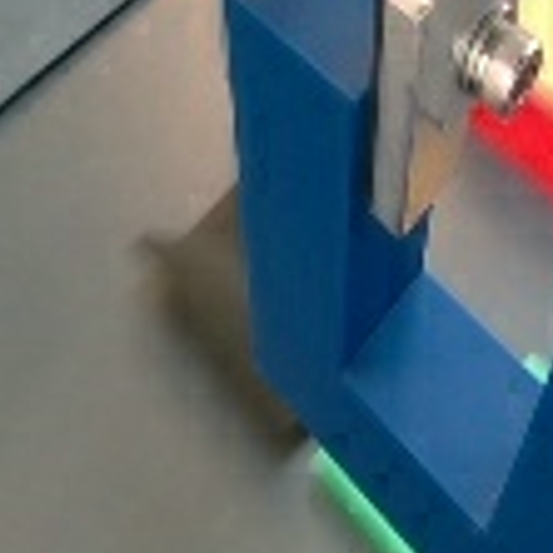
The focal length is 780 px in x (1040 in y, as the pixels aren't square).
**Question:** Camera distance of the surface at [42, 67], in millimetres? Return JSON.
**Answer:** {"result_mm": 528}

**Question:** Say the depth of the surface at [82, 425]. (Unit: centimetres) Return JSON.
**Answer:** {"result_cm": 42.4}

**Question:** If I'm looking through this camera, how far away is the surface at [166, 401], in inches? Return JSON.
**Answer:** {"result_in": 16.9}

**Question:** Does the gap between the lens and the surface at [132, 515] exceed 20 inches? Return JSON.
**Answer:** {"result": false}

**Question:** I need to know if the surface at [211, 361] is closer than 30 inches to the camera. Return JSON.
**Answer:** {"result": true}

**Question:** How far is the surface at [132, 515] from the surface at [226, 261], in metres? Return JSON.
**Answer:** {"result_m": 0.122}

